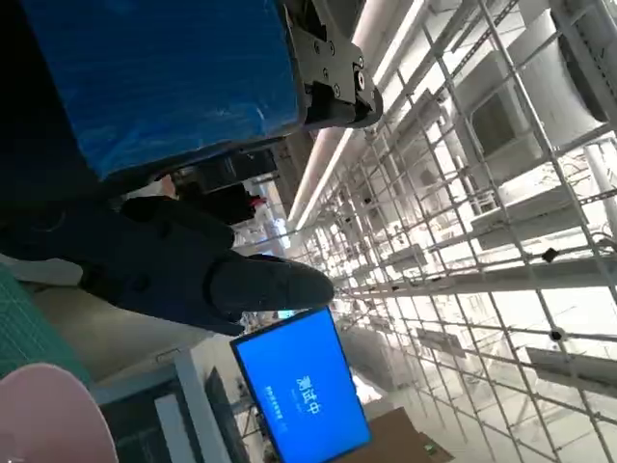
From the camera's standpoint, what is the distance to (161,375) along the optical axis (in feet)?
3.52

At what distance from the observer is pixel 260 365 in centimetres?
124.2

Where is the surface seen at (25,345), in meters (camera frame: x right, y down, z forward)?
(-0.328, 0.130, 0.436)

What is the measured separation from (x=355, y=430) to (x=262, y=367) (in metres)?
0.40

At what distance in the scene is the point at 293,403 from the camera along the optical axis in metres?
1.25

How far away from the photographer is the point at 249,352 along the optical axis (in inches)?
48.69

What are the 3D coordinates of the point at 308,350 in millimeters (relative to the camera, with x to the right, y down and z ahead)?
(6, 396, 1285)

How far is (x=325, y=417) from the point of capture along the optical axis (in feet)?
4.19

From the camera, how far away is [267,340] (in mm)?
1255

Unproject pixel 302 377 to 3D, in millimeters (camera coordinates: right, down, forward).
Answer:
(-17, 483, 1271)

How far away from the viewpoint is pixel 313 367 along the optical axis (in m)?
1.28

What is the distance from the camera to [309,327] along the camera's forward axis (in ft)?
4.24

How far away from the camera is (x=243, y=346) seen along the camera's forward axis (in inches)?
48.60
